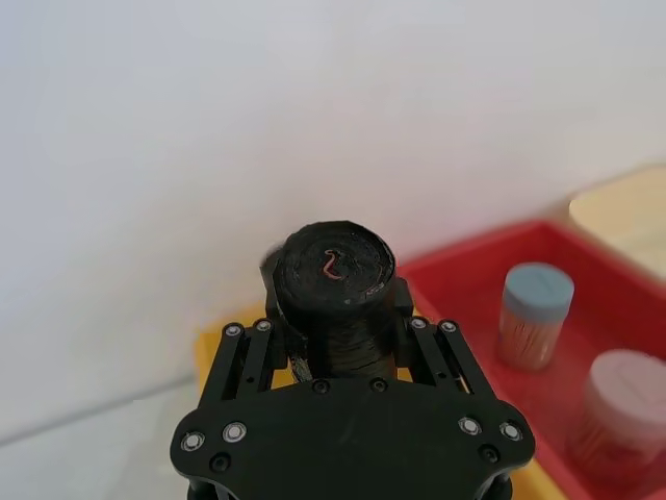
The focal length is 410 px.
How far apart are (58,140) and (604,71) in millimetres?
478

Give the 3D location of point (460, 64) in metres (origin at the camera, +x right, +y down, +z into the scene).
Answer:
(0.108, -0.158, 0.343)

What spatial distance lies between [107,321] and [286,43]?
0.269 m

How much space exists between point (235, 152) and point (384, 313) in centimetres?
21.1

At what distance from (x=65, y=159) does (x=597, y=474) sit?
0.421 metres

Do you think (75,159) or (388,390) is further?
(75,159)

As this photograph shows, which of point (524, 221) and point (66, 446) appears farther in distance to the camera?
point (524, 221)

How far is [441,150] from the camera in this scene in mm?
379

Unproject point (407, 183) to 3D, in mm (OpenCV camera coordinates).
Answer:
(71, -64, 384)

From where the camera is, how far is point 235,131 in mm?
304

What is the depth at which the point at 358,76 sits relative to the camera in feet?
1.042

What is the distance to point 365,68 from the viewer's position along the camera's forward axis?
1.037 ft

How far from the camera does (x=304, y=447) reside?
10.3 cm

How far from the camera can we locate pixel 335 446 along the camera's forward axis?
10.3cm

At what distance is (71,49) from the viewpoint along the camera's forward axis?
244mm

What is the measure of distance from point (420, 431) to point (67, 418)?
15.33 inches

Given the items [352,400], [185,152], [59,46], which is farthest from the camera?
[185,152]

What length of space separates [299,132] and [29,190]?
191 millimetres

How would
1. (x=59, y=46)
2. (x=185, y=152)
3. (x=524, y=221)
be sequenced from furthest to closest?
(x=524, y=221), (x=185, y=152), (x=59, y=46)

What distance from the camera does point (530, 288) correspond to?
1.053 ft

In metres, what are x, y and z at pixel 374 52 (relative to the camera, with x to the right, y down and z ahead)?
(0.032, -0.153, 0.312)

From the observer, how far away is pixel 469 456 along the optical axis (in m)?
0.100
